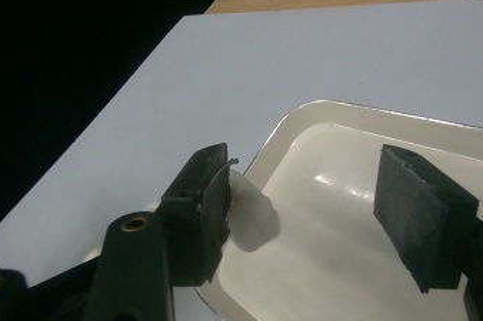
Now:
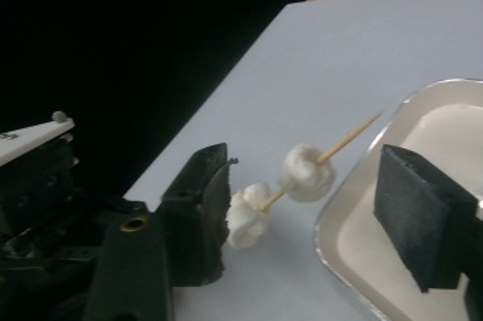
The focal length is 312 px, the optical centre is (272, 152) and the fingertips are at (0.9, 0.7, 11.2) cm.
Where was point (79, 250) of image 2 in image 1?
out of view
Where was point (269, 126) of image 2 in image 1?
[159, 144]
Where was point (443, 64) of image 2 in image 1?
[316, 85]
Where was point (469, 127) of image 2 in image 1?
[335, 145]
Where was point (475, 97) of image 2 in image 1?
[339, 117]
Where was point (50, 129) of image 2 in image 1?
out of view
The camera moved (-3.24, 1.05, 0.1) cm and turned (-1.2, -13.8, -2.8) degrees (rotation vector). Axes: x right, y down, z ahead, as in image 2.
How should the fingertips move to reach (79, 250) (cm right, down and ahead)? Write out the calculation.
Match in image 1: out of view, so can't triangulate
Depth ≈ 16.1 cm
Right of the camera = (x − centre x) × depth / focal length = (79 − 272) × 16.1 / 312 = -10.0 cm
Down from the camera = (y − centre y) × depth / focal length = (250 − 152) × 16.1 / 312 = 5.1 cm
Offset = (right, down, depth) − fingertips = (-10.0, 5.1, 16.1) − (0.9, 0.7, 11.2) = (-10.9, 4.4, 4.9) cm
Between the fingers? no
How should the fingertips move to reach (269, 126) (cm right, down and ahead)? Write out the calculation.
Match in image 1: (159, 144)
Lens distortion: small
Corrected for the turn = (159, 144) rotated by (1.2, 13.8, 2.8) degrees = (239, 135)
Shift in x = 239 − 269 = -30 px
Pixels from centre = 239 − 272 = -33 px
Depth = (focal length × move right − pixels from centre × move ahead) / shift = (312 × (-3.24) − (-33) × 0.1) / (-30) = (-1010.88 − (-3.3)) / (-30) = -1007.58 / (-30) = 33.6 cm
Right of the camera = (x − centre x) × depth / focal length = (269 − 272) × 33.6 / 312 = -0.3 cm
Down from the camera = (y − centre y) × depth / focal length = (126 − 152) × 33.6 / 312 = -2.8 cm
Offset = (right, down, depth) − fingertips = (-0.3, -2.8, 33.6) − (0.9, 0.7, 11.2) = (-1.2, -3.5, 22.4) cm
Between the fingers? no
